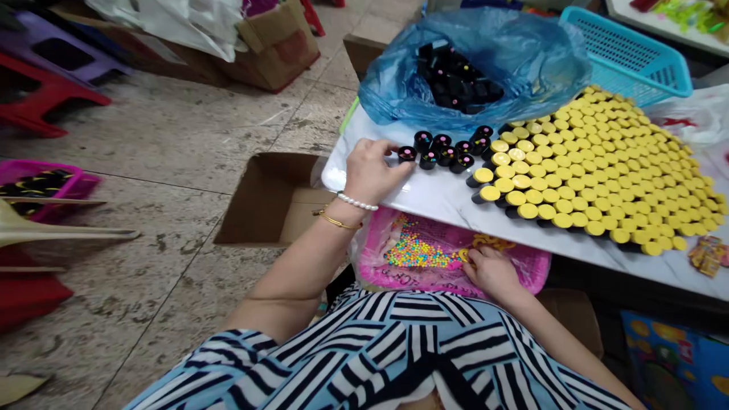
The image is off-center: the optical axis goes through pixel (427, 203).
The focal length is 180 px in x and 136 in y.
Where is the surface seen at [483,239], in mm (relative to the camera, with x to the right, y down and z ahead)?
(132, 112, 433)

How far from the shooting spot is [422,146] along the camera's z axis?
12.37 inches

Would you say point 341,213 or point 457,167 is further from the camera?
point 457,167

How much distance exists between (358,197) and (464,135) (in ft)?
0.86

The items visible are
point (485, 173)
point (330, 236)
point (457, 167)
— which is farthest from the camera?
point (457, 167)

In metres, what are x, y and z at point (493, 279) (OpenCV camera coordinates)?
(0.116, 0.176, 0.322)

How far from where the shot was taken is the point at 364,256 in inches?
13.03

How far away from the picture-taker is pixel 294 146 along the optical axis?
3.361 ft

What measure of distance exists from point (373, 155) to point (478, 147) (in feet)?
0.65

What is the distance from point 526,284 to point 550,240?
13.1 centimetres

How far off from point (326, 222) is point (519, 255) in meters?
0.38

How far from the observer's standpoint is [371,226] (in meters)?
0.33

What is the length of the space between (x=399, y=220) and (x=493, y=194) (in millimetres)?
223

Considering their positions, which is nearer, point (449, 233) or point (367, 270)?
point (367, 270)

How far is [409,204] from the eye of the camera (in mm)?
309

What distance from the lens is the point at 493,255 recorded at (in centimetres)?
37.0

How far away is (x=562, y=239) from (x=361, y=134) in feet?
1.44

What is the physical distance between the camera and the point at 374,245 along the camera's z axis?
334mm

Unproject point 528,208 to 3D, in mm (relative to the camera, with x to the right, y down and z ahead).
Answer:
(161, 11, 292)

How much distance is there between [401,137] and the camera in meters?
0.34

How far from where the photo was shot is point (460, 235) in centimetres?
43.2

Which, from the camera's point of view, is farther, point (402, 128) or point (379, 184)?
point (402, 128)

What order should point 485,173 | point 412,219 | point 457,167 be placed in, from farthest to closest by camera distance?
point 412,219, point 457,167, point 485,173
